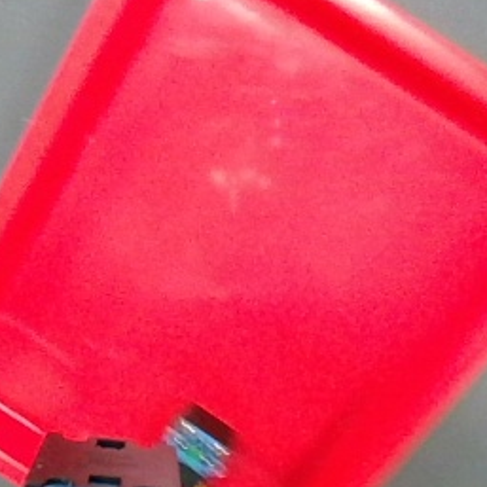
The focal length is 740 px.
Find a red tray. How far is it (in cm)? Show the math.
Position in the image: (275, 211)
Opposite edges: (27, 132), (451, 401)
Apparent size = sqrt((451 - 27)^2 + (401 - 132)^2) = 502 px
Physical size ≈ 27.0 cm
Depth = focal length * physical size / apparent size = 740 * 27.0 / 502 = 39.8 cm
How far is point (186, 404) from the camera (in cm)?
45.1
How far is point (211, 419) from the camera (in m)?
0.446
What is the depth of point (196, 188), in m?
0.407
